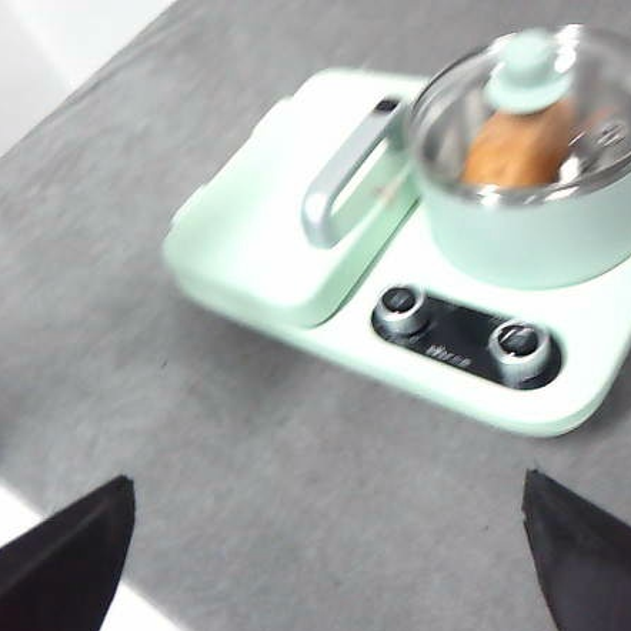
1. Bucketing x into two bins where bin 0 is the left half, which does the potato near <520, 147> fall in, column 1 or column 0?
Column 1.
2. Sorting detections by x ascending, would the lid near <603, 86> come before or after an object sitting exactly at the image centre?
After.
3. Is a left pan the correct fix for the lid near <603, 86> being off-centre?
No.
